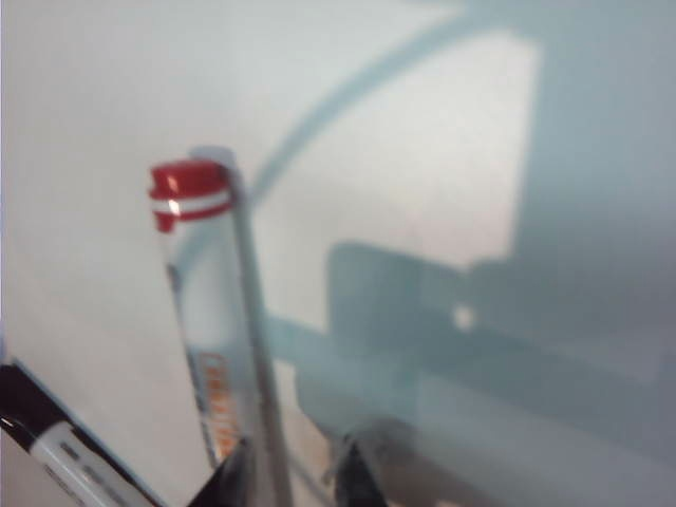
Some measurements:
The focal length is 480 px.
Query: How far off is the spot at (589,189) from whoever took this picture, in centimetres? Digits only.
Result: 7.3
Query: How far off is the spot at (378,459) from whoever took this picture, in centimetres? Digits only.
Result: 11.1
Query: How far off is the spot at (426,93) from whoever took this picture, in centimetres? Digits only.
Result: 7.8
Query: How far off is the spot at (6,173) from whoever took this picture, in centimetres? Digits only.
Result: 13.9
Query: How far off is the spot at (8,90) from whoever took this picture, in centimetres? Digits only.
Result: 12.5
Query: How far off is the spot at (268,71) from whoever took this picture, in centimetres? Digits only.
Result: 9.0
